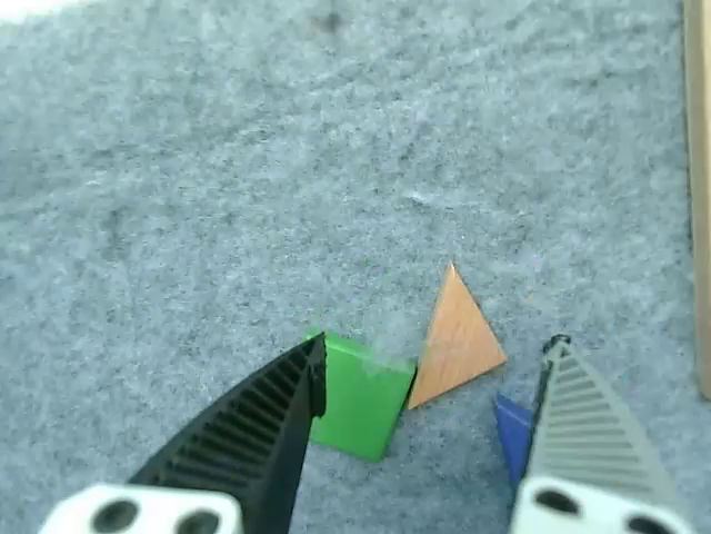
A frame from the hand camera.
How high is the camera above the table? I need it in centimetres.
14.9
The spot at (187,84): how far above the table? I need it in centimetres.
0.0
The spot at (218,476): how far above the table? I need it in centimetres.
8.0
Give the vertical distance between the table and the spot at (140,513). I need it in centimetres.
9.1
